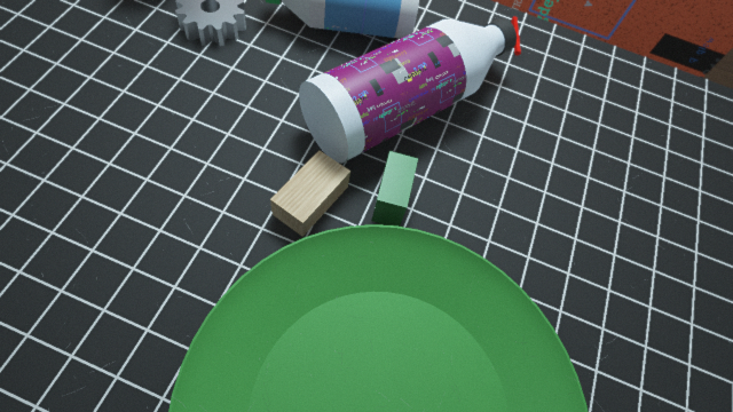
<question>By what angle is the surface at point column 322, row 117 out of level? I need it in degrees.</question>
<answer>90°.</answer>
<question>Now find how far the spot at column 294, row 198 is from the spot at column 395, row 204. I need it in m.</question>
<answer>0.072 metres.</answer>
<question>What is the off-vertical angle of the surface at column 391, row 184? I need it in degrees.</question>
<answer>90°.</answer>
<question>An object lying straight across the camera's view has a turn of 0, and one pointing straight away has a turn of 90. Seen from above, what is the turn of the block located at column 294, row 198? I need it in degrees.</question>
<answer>54°.</answer>
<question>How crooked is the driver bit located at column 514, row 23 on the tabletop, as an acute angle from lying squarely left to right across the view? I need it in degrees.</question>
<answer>86°.</answer>
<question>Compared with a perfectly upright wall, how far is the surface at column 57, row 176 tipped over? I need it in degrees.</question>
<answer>90°.</answer>
